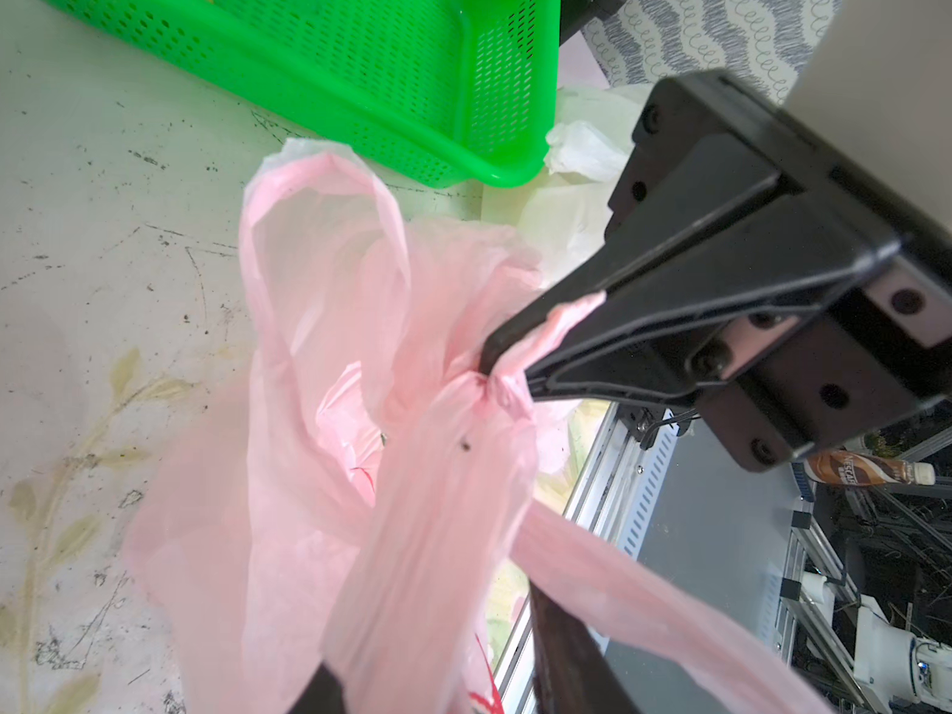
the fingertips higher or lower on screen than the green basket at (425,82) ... lower
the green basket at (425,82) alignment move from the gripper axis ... left 0.04 m and up 0.13 m
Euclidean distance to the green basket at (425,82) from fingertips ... 0.42 m
